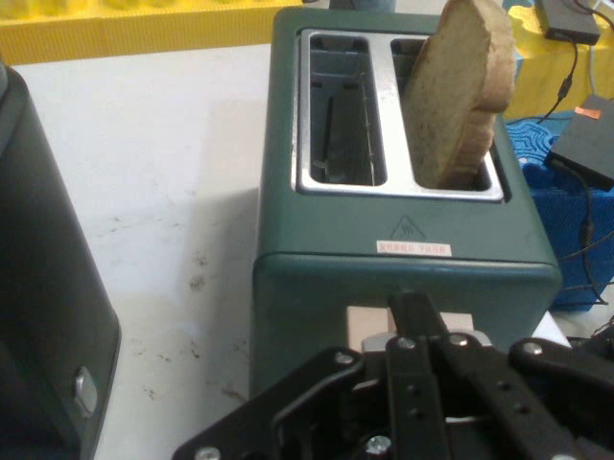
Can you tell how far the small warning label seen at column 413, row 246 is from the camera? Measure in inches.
About 9.1 inches.
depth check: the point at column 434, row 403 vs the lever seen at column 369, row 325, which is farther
The lever seen at column 369, row 325.
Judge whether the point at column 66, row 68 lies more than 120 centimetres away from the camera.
No.
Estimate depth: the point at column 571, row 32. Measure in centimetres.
About 109.7 centimetres.
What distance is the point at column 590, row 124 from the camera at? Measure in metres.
About 0.883 metres.
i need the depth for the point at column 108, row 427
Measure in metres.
About 0.331 metres.
